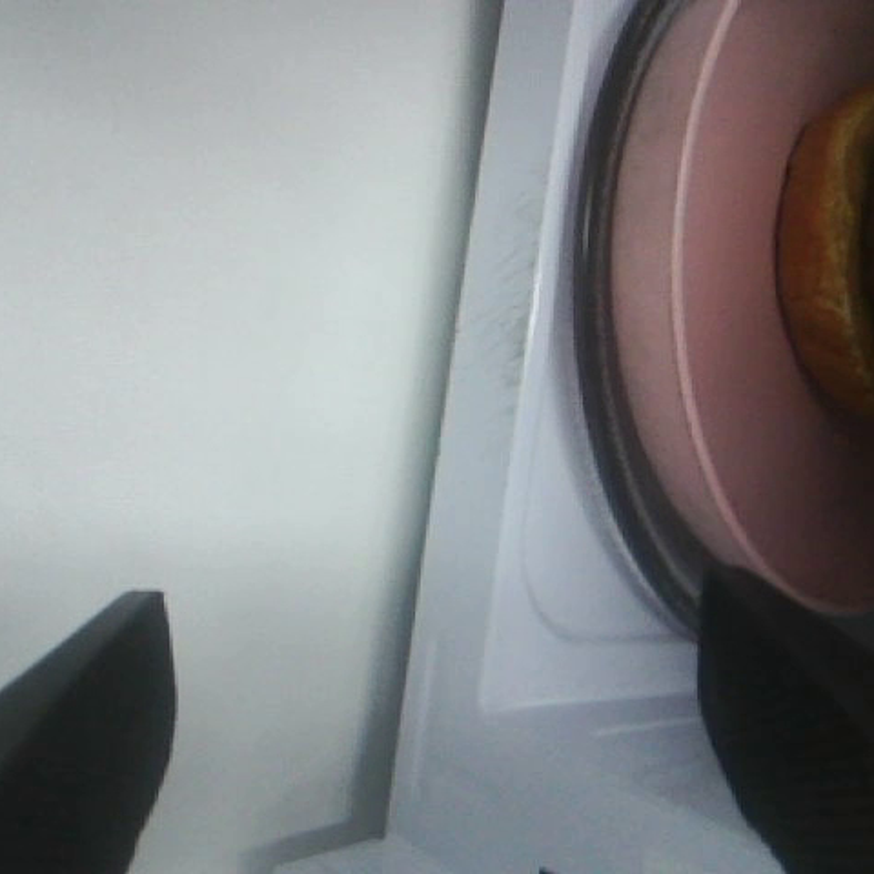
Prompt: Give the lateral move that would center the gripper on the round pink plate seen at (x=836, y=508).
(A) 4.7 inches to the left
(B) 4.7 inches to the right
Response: (B)

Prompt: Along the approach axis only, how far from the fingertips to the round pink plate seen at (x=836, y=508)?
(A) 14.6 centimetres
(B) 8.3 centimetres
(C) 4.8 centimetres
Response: (A)

